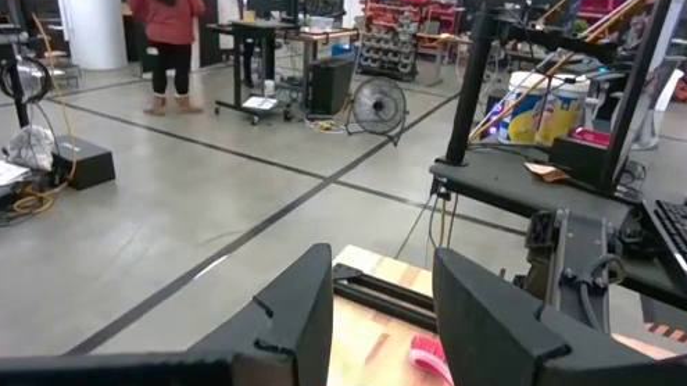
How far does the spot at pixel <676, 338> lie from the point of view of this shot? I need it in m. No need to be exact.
2.02 meters.
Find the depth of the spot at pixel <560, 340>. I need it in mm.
63 millimeters.
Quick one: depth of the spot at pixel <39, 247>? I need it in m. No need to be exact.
2.38 meters.
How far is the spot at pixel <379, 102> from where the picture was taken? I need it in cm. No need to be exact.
429 centimeters.
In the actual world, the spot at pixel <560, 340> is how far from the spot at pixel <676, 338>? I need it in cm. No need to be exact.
254 centimeters.
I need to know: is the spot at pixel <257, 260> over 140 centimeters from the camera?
Yes.
